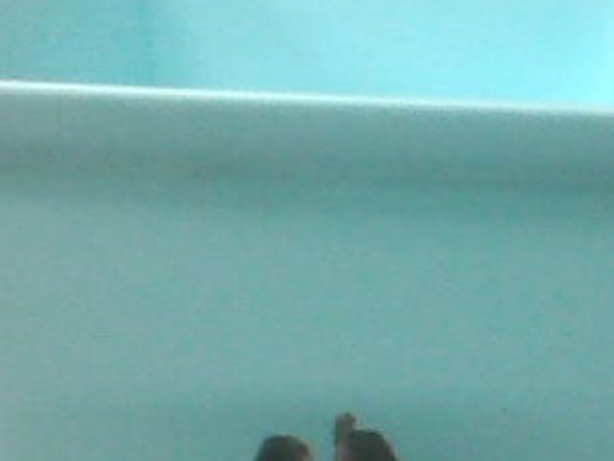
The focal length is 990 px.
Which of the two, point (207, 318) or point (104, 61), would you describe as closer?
point (207, 318)

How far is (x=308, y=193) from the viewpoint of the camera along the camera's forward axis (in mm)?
167

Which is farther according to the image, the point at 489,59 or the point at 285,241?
the point at 489,59

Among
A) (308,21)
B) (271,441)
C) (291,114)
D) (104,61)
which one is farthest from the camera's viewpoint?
(308,21)

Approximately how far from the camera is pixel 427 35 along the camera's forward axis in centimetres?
45.9

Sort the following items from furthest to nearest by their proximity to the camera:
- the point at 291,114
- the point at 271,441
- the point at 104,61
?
the point at 104,61 > the point at 291,114 > the point at 271,441

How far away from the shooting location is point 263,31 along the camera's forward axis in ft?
1.498

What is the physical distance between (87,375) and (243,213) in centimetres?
4.5

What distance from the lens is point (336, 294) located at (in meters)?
0.177

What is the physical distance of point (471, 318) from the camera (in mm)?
179

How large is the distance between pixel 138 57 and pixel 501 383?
0.900 feet

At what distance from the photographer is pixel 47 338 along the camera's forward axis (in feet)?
0.595

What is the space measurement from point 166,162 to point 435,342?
59mm

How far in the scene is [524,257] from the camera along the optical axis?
6.83 inches

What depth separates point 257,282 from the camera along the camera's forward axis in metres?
0.176

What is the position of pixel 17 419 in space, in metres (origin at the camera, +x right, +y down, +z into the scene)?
(-0.055, 0.036, 0.190)

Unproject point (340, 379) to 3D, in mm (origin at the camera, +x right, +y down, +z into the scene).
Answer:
(6, 28, 186)

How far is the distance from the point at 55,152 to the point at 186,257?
2.8 centimetres

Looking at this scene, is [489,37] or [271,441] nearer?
[271,441]

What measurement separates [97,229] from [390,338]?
0.056 m

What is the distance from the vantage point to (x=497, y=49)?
0.463m

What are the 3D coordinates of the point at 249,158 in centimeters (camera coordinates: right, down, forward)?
(-0.9, -1.2, 16.4)
